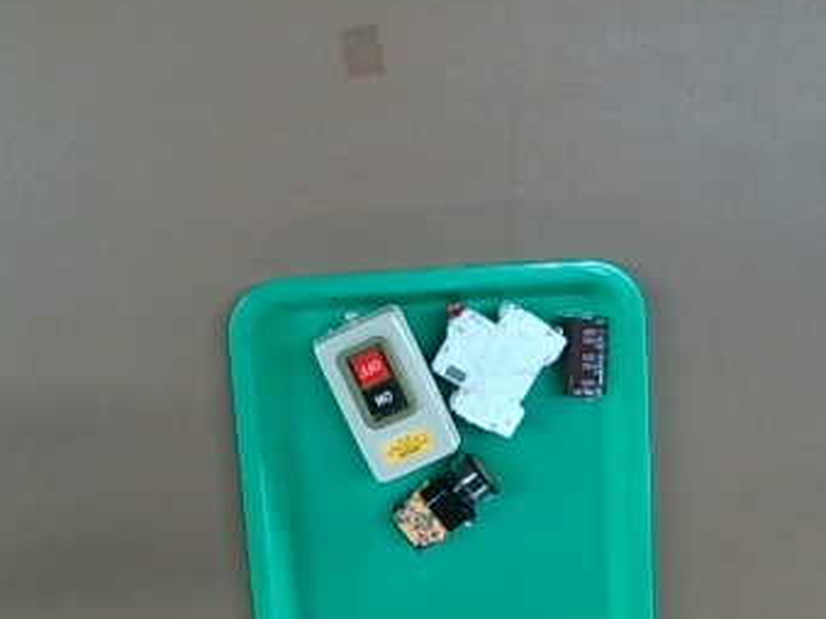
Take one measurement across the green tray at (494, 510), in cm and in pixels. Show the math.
Physical size ≈ 26.3 cm
Edge pixels: (247, 525), (649, 501)
Apparent size = √((649 − 247)² + (525 − 501)²) = 403 px
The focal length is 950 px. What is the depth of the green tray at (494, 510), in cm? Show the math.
Distance = focal length × physical size / apparent size = 950 × 26.3 / 403 = 62.0 cm
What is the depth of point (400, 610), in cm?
65.0
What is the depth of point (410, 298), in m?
0.607
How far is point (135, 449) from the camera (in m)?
0.632
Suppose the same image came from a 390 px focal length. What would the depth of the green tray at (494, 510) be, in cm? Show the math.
Distance = focal length × physical size / apparent size = 390 × 26.3 / 403 = 25.5 cm
